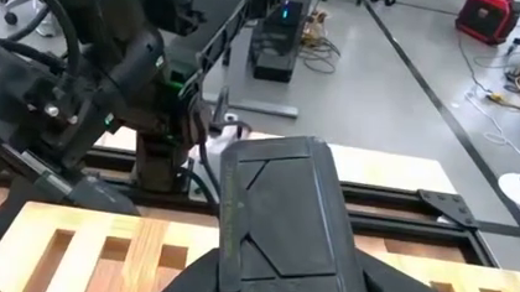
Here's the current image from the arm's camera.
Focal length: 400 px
<question>Robot, how far up or down in your own frame do you need to shift to line up with the dark grey box located at 292,243 in millimeters?</question>
<answer>up 16 mm</answer>
<question>Depth of the dark grey box located at 292,243 from the viewer in millimeters?</question>
<answer>roughly 88 mm</answer>
